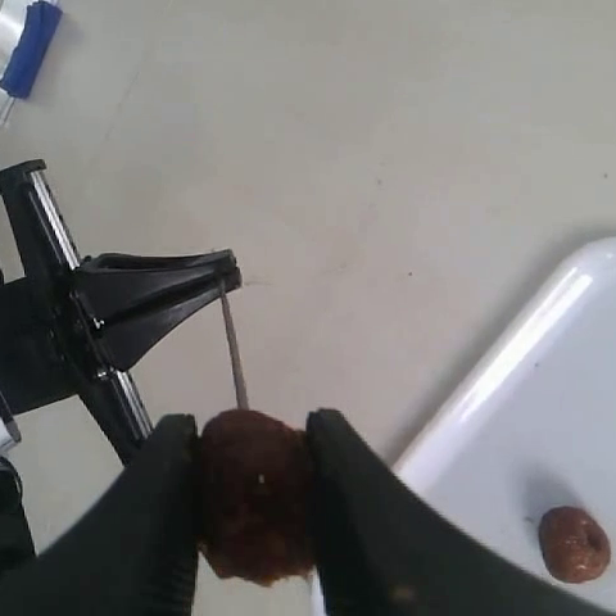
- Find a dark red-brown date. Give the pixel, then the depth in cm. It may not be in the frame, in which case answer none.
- (256,493), 10 cm
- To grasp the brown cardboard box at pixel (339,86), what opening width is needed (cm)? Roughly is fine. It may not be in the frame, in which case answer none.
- none
